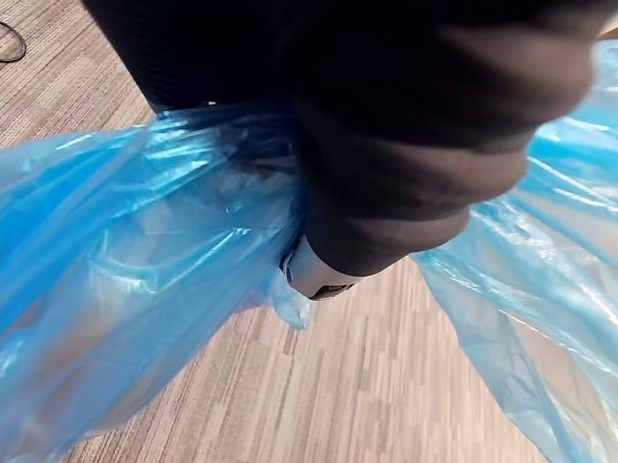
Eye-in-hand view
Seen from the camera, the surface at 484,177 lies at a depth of 7.9 cm.
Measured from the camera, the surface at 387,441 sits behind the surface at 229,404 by 33.6 cm.
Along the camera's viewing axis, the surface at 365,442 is 95.4 cm out.
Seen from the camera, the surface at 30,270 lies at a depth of 9.7 cm.
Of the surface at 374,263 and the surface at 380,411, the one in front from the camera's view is the surface at 374,263.
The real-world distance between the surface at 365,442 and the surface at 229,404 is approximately 52.4 cm.
